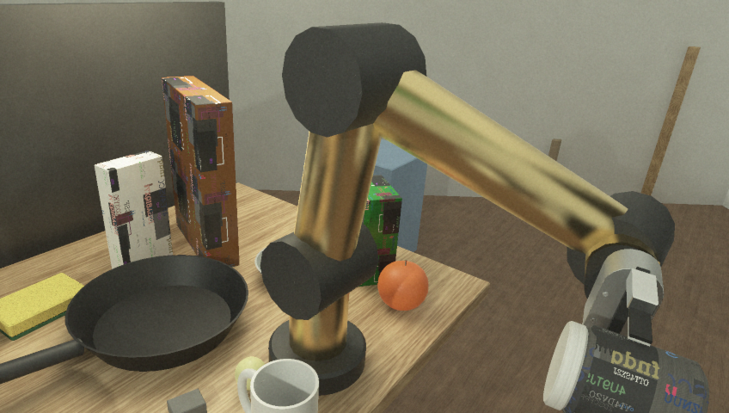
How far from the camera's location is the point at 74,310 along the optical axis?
69.5cm

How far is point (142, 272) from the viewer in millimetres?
804

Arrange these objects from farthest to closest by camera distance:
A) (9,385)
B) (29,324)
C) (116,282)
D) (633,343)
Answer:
(116,282)
(29,324)
(9,385)
(633,343)

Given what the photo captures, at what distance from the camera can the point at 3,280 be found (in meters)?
0.81

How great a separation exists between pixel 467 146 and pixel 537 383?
1462 millimetres

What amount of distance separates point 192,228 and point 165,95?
23.6 centimetres

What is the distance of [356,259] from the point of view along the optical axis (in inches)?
23.67

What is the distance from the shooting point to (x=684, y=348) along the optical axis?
194.2 cm

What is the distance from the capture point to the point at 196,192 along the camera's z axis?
0.83 m

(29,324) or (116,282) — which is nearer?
(29,324)

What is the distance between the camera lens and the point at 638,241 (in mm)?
553

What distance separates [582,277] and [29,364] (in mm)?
654

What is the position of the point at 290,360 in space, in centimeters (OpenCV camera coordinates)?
(-7.9, 16.4, 53.9)

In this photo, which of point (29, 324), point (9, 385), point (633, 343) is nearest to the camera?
point (633, 343)

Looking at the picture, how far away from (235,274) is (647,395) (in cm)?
58.6

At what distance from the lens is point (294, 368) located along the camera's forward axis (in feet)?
1.78

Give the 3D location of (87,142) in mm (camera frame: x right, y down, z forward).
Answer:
(-504, -116, 925)

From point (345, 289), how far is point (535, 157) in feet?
0.85

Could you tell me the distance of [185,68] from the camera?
1045 millimetres

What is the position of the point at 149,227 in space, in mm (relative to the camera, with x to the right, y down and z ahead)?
(-357, 35, 844)

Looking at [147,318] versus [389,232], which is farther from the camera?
[389,232]

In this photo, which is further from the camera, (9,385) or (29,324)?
(29,324)

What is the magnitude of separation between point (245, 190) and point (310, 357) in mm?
623
